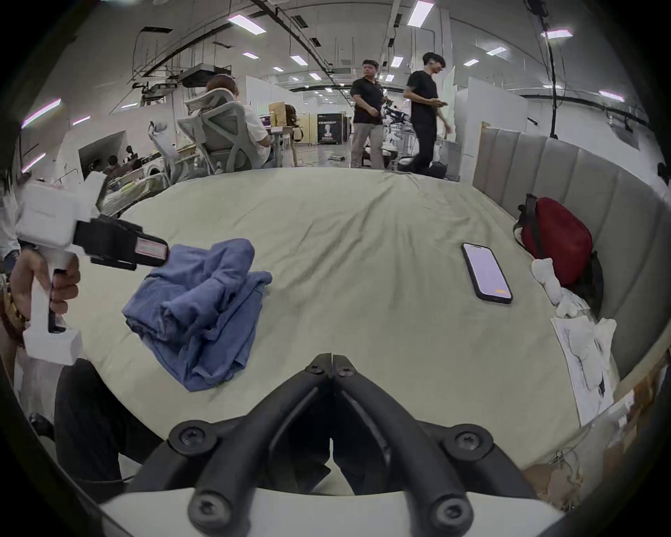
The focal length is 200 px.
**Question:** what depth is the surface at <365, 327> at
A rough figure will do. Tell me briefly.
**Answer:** 237 mm, roughly.

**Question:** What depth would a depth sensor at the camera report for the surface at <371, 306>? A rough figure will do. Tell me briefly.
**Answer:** Looks like 263 mm.

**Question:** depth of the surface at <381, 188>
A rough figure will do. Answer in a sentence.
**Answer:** The camera is 666 mm from the surface at <381, 188>.

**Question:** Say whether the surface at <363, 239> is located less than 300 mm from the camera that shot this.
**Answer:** nope

